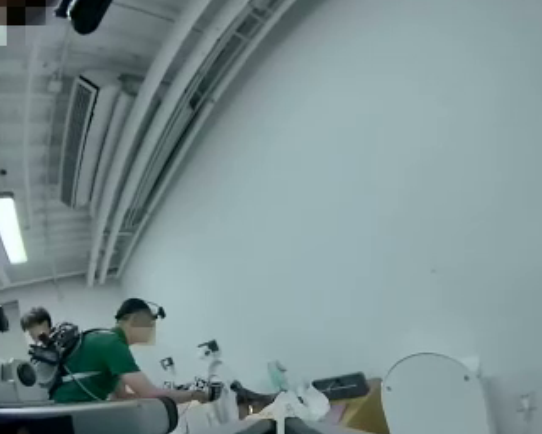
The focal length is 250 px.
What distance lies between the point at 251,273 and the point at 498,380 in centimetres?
144.2

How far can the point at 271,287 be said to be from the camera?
150.8 centimetres

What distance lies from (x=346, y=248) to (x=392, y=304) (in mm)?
332

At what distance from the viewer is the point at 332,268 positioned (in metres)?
1.222

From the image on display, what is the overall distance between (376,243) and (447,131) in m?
0.535

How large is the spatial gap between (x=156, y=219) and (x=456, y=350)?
2.826m

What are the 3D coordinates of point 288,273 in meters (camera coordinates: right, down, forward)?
(0.101, 0.316, 1.419)

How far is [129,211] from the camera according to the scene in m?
2.744

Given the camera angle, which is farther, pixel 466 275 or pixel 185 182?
pixel 185 182

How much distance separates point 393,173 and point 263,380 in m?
1.550

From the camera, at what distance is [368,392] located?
889 millimetres

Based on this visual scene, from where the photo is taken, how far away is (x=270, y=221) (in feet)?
5.020

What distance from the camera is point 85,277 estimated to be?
3728 millimetres

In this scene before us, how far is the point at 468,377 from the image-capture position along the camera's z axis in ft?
1.852

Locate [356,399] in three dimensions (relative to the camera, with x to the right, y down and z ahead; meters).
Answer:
(0.378, 0.767, 0.881)

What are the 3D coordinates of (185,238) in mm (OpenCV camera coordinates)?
(-770, 169, 2273)

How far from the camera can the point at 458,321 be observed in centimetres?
79.4

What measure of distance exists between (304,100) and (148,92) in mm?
968

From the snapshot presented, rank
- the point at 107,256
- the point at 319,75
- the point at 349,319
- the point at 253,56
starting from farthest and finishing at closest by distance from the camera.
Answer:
the point at 107,256 → the point at 253,56 → the point at 319,75 → the point at 349,319

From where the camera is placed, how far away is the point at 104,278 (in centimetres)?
359.7

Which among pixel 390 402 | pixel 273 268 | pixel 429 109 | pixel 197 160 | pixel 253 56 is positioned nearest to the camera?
pixel 390 402

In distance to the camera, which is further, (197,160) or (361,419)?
(197,160)

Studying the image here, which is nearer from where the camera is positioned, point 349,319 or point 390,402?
point 390,402
